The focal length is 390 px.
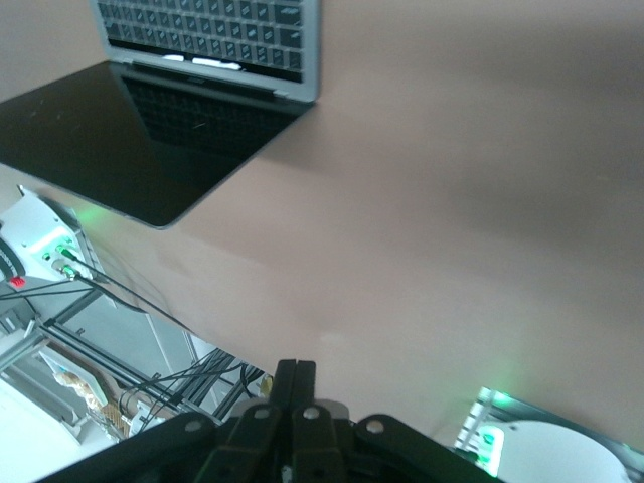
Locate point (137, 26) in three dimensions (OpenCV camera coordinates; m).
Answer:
(-0.208, -0.241, 0.429)

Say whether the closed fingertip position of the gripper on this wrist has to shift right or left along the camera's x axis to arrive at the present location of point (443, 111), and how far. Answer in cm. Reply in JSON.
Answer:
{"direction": "right", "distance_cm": 11.3}

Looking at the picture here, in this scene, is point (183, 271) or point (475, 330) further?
point (183, 271)

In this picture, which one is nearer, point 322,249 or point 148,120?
point 148,120

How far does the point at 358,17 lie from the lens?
1.054 feet

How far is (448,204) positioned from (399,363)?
11.04 inches

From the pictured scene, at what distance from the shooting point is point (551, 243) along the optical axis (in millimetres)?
353

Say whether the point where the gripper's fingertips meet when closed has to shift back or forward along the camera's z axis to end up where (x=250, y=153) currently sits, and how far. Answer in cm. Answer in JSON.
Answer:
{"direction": "forward", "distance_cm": 15.1}

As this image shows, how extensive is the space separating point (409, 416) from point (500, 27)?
1.845 feet

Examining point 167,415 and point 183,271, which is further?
point 167,415

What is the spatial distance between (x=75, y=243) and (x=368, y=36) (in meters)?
0.808

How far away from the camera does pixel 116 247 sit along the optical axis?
800 mm

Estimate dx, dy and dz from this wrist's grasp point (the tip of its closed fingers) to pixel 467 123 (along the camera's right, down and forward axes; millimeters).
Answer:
(132, -161, 165)

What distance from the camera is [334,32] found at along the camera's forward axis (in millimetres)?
338

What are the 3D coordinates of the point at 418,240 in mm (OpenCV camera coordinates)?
(102, -2, 424)

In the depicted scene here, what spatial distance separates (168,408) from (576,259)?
140.5cm

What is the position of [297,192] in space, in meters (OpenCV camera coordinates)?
(-0.033, -0.060, 0.468)

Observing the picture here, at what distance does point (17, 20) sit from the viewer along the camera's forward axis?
0.537 m

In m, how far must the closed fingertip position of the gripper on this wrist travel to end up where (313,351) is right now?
0.510

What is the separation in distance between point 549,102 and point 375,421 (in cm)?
28.6

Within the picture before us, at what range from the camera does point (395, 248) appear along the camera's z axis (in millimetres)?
445

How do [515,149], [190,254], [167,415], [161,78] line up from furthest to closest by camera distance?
1. [167,415]
2. [190,254]
3. [161,78]
4. [515,149]

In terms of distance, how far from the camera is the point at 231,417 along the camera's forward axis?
0.396 ft

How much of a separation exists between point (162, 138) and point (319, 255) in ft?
0.805

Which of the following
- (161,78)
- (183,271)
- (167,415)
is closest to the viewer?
(161,78)

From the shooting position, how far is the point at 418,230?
416 mm

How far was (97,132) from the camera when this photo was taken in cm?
35.0
